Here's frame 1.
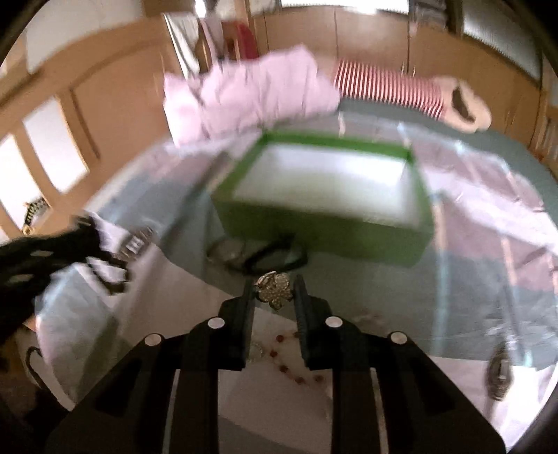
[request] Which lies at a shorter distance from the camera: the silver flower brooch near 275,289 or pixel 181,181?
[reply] silver flower brooch near 275,289
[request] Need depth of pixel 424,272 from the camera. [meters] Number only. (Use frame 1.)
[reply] 0.228
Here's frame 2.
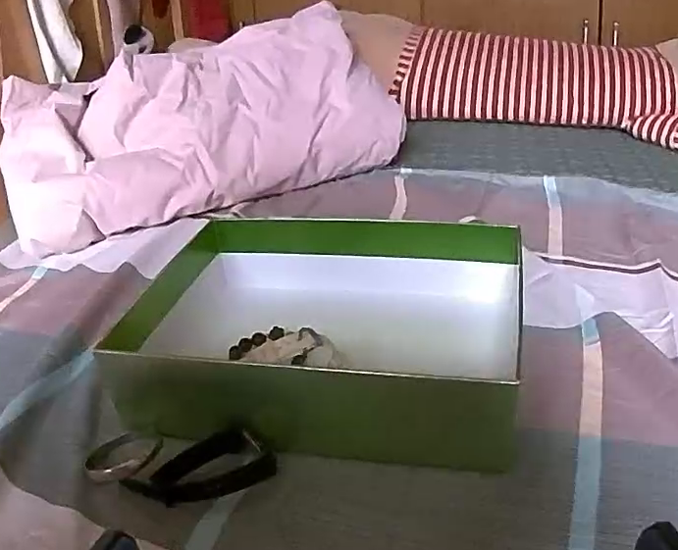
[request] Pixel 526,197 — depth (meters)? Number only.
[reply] 0.724
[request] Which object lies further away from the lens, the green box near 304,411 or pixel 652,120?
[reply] pixel 652,120
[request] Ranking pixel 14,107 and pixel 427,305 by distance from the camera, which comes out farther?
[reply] pixel 14,107
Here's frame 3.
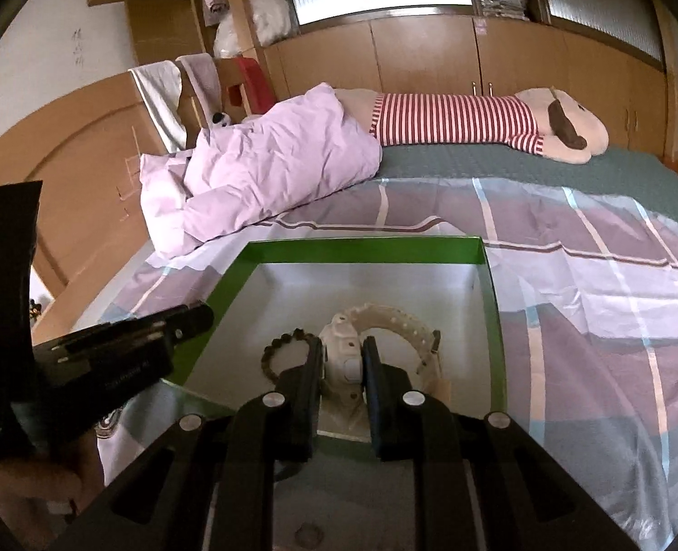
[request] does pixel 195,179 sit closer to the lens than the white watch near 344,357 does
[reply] No.
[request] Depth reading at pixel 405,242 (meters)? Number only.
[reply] 0.286
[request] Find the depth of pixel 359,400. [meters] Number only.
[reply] 0.102
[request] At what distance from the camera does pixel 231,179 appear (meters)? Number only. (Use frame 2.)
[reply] 0.733
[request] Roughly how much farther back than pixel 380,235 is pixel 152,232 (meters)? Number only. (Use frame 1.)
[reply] 0.118
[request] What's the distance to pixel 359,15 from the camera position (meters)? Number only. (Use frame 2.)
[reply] 1.143
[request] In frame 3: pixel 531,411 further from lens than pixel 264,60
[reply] No.
